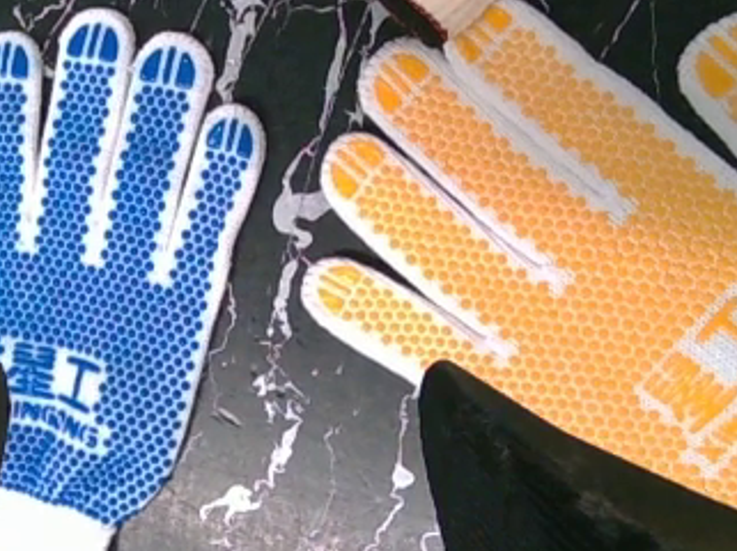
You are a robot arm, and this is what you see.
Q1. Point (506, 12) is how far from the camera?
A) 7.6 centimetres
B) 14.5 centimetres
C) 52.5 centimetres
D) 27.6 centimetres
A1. D

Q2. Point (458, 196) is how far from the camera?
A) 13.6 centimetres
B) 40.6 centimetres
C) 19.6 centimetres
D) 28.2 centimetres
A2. D

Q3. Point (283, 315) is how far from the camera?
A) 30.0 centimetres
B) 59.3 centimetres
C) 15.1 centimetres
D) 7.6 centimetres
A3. A

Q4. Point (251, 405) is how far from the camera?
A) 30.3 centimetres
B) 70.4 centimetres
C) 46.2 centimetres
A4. A

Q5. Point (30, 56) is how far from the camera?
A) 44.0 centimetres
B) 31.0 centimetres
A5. B

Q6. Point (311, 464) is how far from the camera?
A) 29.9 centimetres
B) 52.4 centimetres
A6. A

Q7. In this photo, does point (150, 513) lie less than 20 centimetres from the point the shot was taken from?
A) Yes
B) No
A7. B

